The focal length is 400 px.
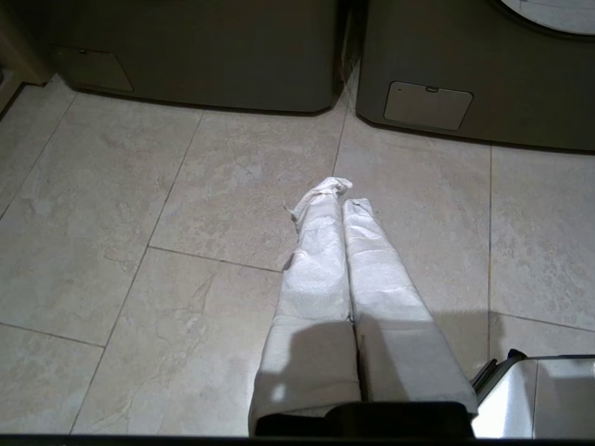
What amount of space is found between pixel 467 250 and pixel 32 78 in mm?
1152

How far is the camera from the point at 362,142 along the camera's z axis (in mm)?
958

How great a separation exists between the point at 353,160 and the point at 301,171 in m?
0.124

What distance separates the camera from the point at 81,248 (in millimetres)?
865

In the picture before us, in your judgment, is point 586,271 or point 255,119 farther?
point 255,119

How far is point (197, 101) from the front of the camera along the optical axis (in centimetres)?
99.7

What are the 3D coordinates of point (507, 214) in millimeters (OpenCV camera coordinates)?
(447, -18, 848)

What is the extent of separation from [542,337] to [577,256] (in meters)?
0.197

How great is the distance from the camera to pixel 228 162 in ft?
3.126

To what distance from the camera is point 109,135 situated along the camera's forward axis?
1.006 metres

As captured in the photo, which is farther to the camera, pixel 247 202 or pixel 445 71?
pixel 247 202

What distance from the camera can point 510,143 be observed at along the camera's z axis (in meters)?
0.931

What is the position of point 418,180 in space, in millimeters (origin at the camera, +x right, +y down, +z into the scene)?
(270, -95, 900)

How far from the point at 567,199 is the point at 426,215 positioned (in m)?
0.312

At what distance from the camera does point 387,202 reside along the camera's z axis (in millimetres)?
879

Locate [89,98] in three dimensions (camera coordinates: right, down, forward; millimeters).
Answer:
(-548, -329, 1065)

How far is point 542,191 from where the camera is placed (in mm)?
870

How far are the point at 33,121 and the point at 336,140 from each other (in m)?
0.777

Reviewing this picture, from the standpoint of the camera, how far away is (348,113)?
1.003 meters

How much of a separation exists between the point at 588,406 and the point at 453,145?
0.637 m

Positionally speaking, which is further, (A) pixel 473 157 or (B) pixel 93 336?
(A) pixel 473 157
